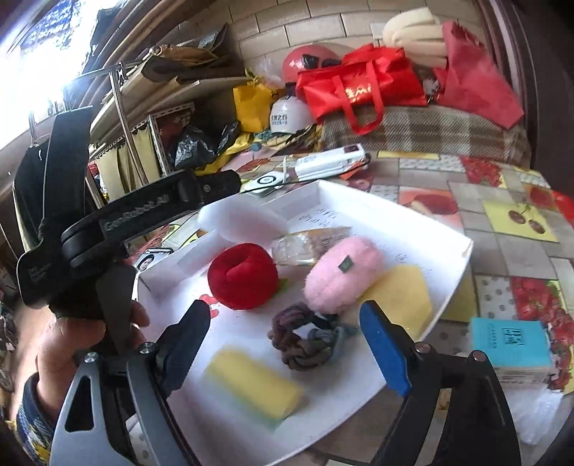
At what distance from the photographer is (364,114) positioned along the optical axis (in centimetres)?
54.8

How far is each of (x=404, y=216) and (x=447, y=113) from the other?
51.2cm

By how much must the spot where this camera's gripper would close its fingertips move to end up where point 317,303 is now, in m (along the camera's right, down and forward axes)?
(0.024, 0.011, 0.037)

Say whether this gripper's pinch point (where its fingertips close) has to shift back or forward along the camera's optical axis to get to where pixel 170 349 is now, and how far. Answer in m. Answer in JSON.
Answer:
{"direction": "back", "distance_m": 0.062}

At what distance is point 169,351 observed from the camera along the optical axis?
0.218 ft

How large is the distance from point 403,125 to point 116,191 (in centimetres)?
168.8

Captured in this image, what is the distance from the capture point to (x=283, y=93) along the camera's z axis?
770 millimetres

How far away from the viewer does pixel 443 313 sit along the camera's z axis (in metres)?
0.158

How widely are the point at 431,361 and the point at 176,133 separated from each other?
1218 mm

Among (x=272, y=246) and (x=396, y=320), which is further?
(x=272, y=246)

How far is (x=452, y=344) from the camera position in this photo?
0.431ft

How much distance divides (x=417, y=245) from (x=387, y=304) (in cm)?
11.2

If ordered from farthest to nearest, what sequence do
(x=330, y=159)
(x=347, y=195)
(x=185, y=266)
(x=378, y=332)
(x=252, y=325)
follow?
1. (x=330, y=159)
2. (x=347, y=195)
3. (x=185, y=266)
4. (x=252, y=325)
5. (x=378, y=332)

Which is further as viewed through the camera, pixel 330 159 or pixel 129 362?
pixel 330 159

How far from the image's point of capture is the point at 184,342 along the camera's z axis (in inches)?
3.06

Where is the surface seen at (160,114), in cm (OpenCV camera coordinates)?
(-59.1, -60.6, 79.8)

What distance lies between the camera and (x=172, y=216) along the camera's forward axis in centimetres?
9.9

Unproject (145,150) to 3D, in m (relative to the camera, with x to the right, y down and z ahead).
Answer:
(-0.689, -0.458, 0.866)

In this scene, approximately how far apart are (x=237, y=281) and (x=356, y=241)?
0.342ft

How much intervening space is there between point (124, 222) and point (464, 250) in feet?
0.875

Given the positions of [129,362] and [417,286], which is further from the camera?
[417,286]

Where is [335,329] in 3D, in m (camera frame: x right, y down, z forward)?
(0.038, 0.065, 0.154)

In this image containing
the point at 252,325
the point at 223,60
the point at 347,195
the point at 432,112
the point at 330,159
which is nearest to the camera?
the point at 252,325

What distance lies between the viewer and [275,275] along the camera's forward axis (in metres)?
0.205

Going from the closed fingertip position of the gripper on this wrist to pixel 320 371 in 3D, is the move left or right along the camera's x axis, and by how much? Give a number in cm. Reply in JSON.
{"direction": "right", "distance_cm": 2.6}

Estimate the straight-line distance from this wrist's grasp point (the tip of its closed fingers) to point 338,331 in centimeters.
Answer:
5.4

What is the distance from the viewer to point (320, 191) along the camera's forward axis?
33.7cm
